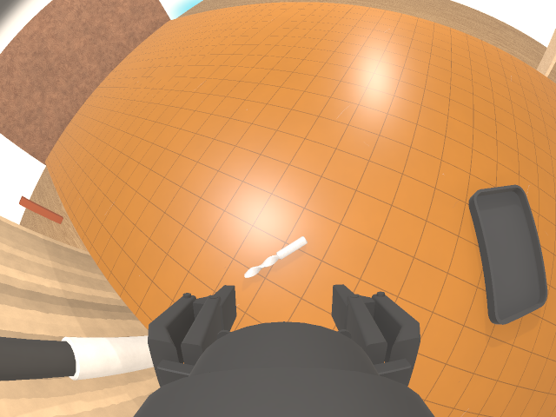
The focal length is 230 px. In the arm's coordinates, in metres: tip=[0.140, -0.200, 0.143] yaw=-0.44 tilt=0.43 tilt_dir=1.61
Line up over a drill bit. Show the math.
Drill bit: at (277, 256)
Spot straight below the gripper: (305, 301)
Offset right in the picture ≈ -0.028 m
Offset up in the picture ≈ 0.051 m
Picture right, in the arm's axes = (cos(yaw), sin(yaw)) = (cos(-0.44), sin(-0.44)) = (0.905, -0.426)
Picture up, in the arm's axes = (-sin(yaw), cos(yaw)) = (0.426, 0.905)
Move = offset right · picture right + offset up · picture up = -0.028 · (0.905, -0.426) + 0.051 · (0.426, 0.905) = (-0.004, 0.058) m
Target = tip + move = (0.140, -0.200) + (-0.004, 0.058) = (0.136, -0.142) m
Length of the move = √((-0.004)² + 0.058²) = 0.058 m
Lined up before the move (within 0.02 m)? 0.058 ≥ 0.02, so no
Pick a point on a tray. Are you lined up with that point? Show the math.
Tray: at (508, 253)
Spot straight below the gripper: (305, 301)
Offset right in the picture ≈ 0.269 m
Offset up in the picture ≈ 0.022 m
Picture right, in the arm's axes = (cos(yaw), sin(yaw)) = (cos(-0.44), sin(-0.44)) = (0.905, -0.426)
Picture up, in the arm's axes = (-sin(yaw), cos(yaw)) = (0.426, 0.905)
Move = offset right · picture right + offset up · picture up = 0.269 · (0.905, -0.426) + 0.022 · (0.426, 0.905) = (0.253, -0.095) m
Target = tip + move = (0.140, -0.200) + (0.253, -0.095) = (0.393, -0.295) m
Length of the move = √(0.253² + (-0.095)²) = 0.270 m
Lined up (within 0.02 m)? 0.270 ≥ 0.02, so no
